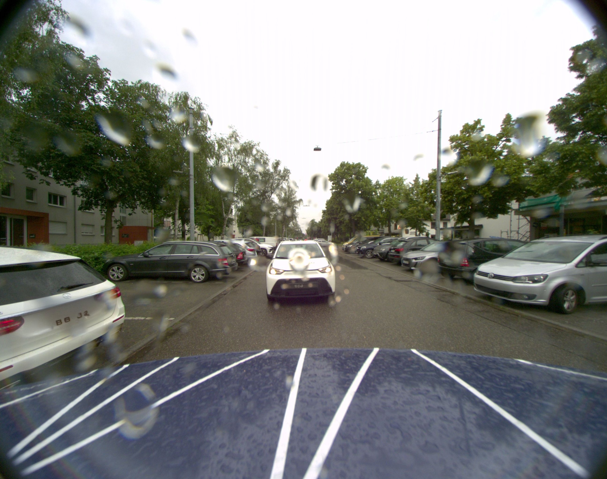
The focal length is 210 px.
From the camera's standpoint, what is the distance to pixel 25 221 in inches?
596

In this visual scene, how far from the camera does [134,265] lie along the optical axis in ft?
23.8

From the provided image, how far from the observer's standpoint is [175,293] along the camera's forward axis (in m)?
6.69

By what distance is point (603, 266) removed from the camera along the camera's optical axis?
5.03 metres

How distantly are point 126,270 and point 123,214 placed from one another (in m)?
32.7

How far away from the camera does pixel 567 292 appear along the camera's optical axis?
452 cm

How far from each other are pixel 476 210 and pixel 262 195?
28080 millimetres

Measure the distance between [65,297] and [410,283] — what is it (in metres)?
9.18

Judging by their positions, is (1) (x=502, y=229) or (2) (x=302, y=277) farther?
(1) (x=502, y=229)

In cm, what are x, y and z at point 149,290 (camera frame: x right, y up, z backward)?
(-501, -156, -690)

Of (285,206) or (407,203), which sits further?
(285,206)

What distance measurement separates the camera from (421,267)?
9421 mm

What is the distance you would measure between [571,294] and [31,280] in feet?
28.7

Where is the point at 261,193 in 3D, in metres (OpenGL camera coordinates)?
(-7.15, 7.93, -35.02)

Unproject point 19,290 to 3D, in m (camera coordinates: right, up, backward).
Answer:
(-3.30, -0.56, -2.47)

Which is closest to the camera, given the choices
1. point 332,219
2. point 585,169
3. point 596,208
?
point 585,169

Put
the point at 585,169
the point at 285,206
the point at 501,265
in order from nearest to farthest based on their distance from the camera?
the point at 501,265 < the point at 585,169 < the point at 285,206

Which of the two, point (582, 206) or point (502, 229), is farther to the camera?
point (502, 229)

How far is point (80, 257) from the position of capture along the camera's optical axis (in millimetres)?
7212

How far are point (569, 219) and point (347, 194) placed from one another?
2186 centimetres

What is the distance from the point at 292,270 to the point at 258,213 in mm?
30081

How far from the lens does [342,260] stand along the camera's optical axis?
1657 cm

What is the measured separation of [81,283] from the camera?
2.70 meters
